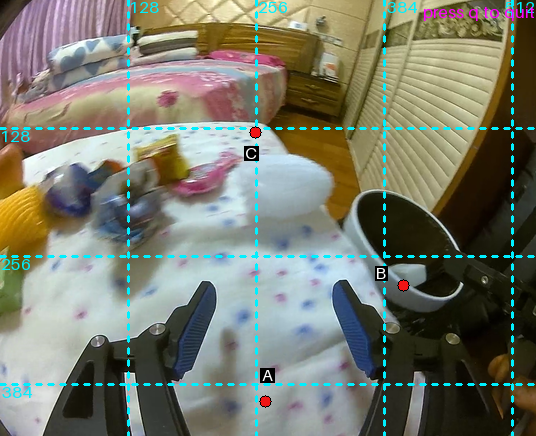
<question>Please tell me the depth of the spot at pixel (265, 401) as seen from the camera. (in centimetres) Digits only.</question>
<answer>10.8</answer>
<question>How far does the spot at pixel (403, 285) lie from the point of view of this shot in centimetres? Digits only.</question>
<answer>20.9</answer>
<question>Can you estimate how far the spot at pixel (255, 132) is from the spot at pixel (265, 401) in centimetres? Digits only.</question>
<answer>37.6</answer>
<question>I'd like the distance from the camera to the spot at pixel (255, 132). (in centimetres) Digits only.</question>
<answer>38.0</answer>
